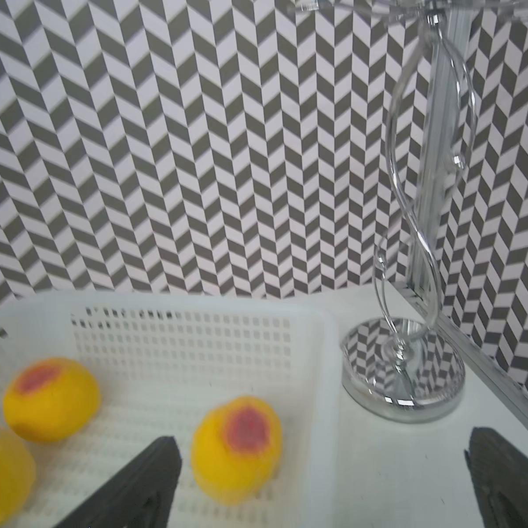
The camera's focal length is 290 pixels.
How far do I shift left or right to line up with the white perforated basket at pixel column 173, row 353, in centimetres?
13.8 centimetres to the left
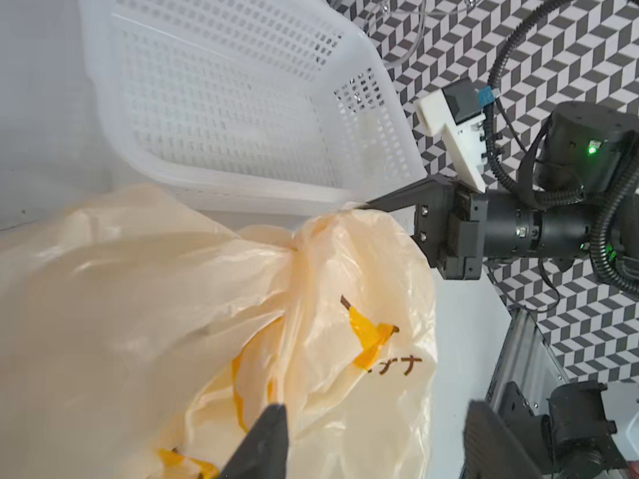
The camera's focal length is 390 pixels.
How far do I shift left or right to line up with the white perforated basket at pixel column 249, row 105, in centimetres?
12.5 centimetres to the left
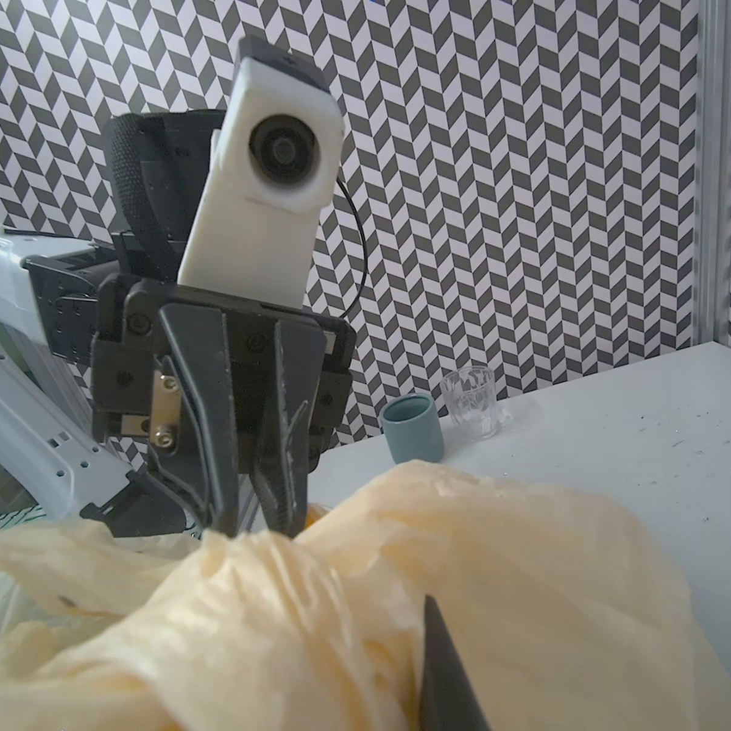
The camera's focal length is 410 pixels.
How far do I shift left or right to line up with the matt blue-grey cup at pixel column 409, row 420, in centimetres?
7.3 centimetres to the right
